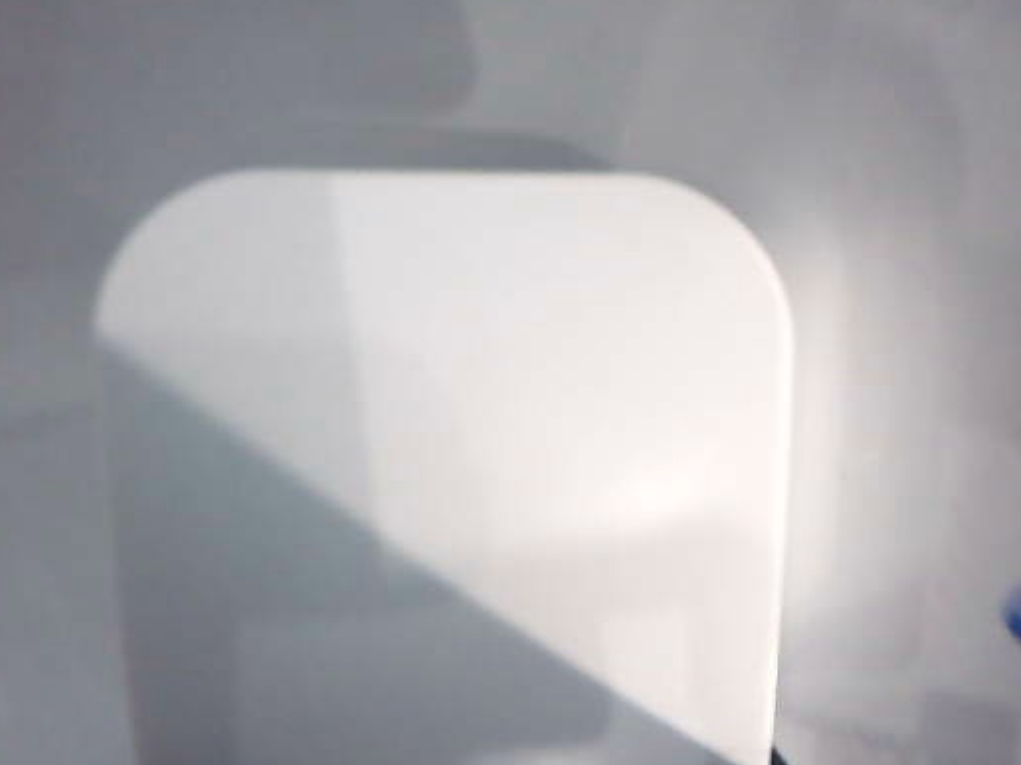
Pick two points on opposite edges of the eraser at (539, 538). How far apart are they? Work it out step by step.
Real size ≈ 6.4 cm
Edges: (117, 538), (784, 538)
Size in the image = 784 - 117 = 667 px
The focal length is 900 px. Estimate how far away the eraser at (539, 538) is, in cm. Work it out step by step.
Distance from the camera = focal length * real size / size in the image = 900 * 6.4 / 667 = 8.6 cm
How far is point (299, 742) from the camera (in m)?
0.09
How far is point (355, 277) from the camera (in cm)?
8.2
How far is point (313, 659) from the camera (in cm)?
8.8
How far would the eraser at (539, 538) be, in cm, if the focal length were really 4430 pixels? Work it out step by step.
Distance from the camera = focal length * real size / size in the image = 4430 * 6.4 / 667 = 42.5 cm
